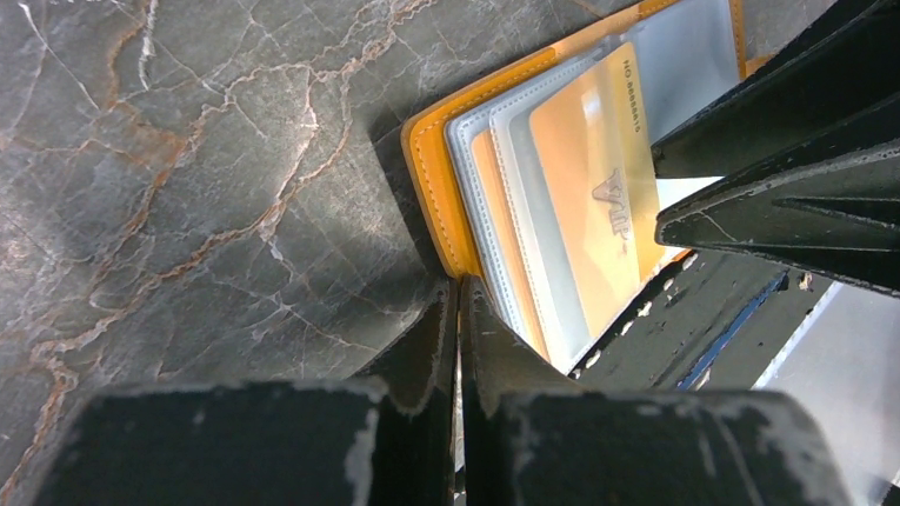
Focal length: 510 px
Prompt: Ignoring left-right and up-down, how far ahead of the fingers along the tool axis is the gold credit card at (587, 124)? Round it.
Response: About 0.04 metres along the axis.

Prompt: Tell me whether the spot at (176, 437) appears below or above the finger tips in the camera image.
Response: The spot at (176, 437) appears below the finger tips in the camera image.

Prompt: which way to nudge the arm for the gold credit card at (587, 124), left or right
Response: My answer: right.

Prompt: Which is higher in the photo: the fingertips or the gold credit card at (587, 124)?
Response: The gold credit card at (587, 124) is higher in the photo.

